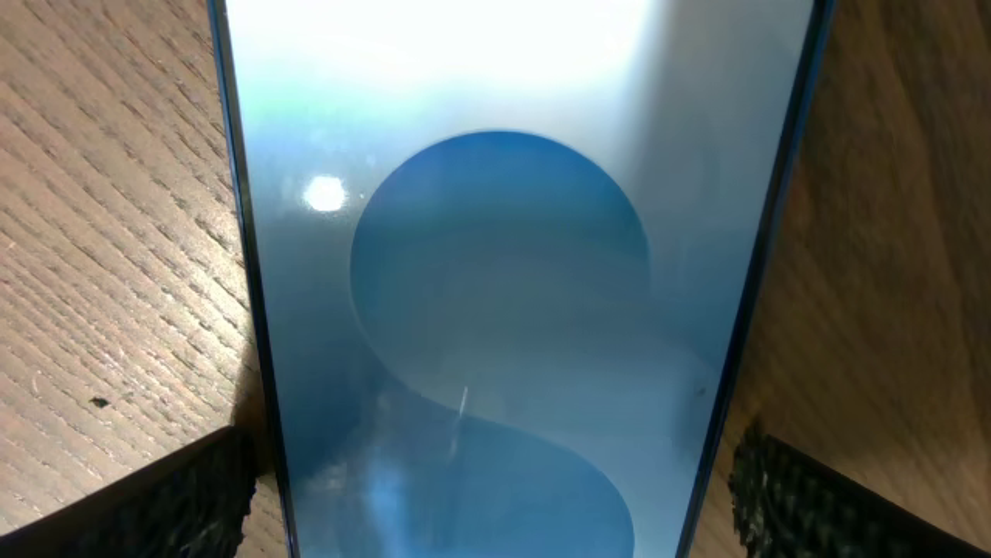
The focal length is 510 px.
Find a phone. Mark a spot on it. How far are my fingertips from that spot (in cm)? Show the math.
Where the fingertips would meet: pixel (494, 457), depth ≈ 9.5 cm
Phone: pixel (511, 157), depth ≈ 7.5 cm
Ahead = object depth - fingertip depth = 7.5 - 9.5 = -2.0 cm
Right of the fingertips ≈ 0.3 cm
Down from the fingertips ≈ -5.2 cm
Total distance = √(ahead² + right² + down²) = √((-2.0)² + 0.3² + (-5.2)²) = 5.6 cm
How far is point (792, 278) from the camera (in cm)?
8.4
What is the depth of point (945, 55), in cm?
7.1
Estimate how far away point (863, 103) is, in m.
0.07
